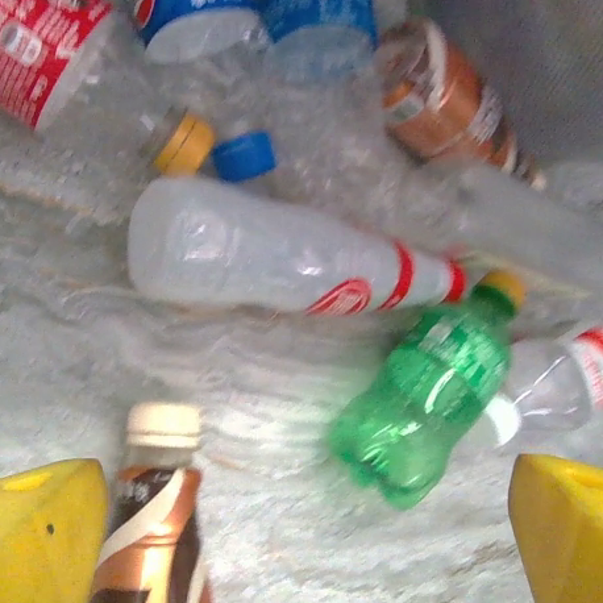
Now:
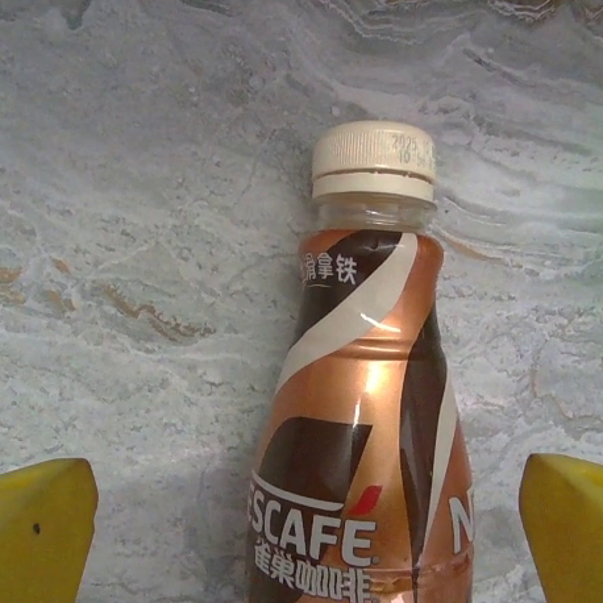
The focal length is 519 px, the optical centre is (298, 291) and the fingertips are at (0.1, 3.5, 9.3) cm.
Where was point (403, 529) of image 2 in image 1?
out of view
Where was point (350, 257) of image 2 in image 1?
[144, 485]
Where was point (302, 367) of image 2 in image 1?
[110, 555]
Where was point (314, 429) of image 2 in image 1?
[115, 596]
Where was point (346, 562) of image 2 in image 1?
out of view
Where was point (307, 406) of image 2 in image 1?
[111, 580]
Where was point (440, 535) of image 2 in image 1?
out of view
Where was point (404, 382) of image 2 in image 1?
[173, 560]
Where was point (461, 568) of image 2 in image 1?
out of view
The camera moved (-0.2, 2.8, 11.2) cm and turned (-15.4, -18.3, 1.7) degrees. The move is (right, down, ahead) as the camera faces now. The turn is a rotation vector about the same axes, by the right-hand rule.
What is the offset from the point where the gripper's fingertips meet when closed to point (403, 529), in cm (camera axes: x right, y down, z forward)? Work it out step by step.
Same point in image 1: out of view, so can't triangulate
Depth ≈ 10.9 cm
Right of the camera = (x - centre x) × depth / focal length = (403 - 298) × 10.9 / 519 = 2.2 cm
Down from the camera = (y - centre y) × depth / focal length = (529 - 291) × 10.9 / 519 = 5.0 cm
From the fingertips = (right, down, depth) - fingertips = (2.2, 5.0, 10.9) - (0.1, 3.5, 9.3) = (2.1, 1.5, 1.6) cm
Between the fingers? no
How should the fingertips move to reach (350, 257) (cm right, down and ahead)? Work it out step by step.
Same point in image 1: (144, 485)
Lens distortion: small
Without the rotation = (144, 485) rotated by (15.4, 18.3, -1.7) degrees = (322, 334)
Shift in y = 334 - 257 = 77 px
Pixels from centre = 334 - 291 = 43 px
Depth = (focal length × move down - pixels from centre × move ahead) / shift = (519 × 2.8 - 43 × 11.2) / 77 = (1453.2 - 481.6) / 77 = 971.6 / 77 = 12.6 cm
Right of the camera = (x - centre x) × depth / focal length = (350 - 298) × 12.6 / 519 = 1.3 cm
Down from the camera = (y - centre y) × depth / focal length = (257 - 291) × 12.6 / 519 = -0.8 cm
From the fingertips = (right, down, depth) - fingertips = (1.3, -0.8, 12.6) - (0.1, 3.5, 9.3) = (1.2, -4.3, 3.3) cm
Between the fingers? no
